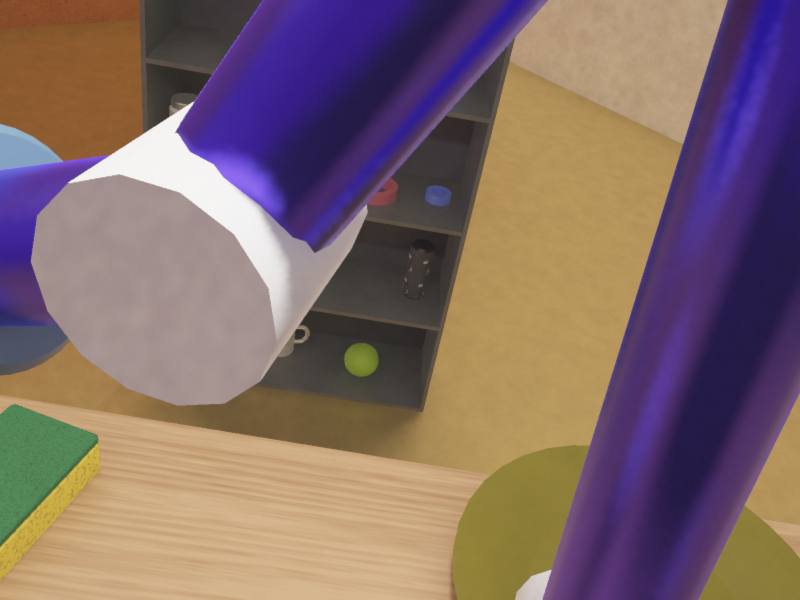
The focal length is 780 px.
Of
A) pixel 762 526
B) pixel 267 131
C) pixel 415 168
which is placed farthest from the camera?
pixel 415 168

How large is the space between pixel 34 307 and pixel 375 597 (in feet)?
1.210

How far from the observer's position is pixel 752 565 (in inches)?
21.74

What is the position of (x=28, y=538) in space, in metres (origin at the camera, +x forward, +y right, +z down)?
(0.478, -0.228, 0.146)

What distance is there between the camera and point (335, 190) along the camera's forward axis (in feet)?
0.498

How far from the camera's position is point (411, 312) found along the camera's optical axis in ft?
5.662

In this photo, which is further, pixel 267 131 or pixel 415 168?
pixel 415 168

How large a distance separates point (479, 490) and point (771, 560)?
0.213 m

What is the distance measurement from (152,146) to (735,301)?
0.397 ft

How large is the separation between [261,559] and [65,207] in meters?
0.402

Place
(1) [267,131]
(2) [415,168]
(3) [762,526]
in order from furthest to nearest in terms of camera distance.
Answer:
1. (2) [415,168]
2. (3) [762,526]
3. (1) [267,131]

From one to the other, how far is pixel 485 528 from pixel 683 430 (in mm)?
378

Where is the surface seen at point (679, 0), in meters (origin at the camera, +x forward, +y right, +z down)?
(3.400, 1.219, -1.307)

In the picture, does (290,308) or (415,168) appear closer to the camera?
(290,308)

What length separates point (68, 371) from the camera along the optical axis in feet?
5.770

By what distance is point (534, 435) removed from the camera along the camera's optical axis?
1837 mm

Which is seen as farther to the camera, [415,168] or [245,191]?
[415,168]

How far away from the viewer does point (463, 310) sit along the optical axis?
2208 mm

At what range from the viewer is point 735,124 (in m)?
0.146

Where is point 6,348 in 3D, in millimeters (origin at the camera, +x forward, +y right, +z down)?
(208, -105, 13)

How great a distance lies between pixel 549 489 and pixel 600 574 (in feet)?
1.232

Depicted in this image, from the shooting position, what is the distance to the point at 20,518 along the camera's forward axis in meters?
0.463

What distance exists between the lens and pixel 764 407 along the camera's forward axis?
0.172 metres
